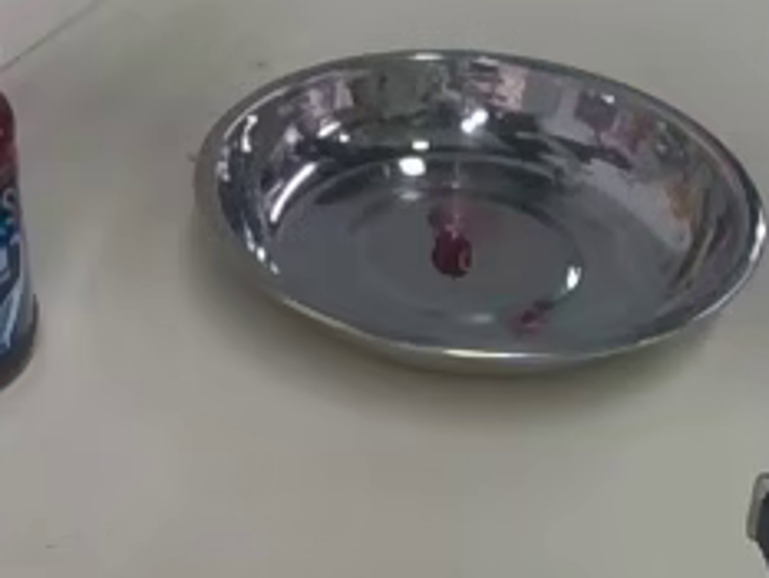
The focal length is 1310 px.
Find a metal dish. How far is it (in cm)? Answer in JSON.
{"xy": [463, 209], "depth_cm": 35.7}
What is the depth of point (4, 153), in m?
0.28
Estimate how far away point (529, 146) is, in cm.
36.8
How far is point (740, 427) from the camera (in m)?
0.30
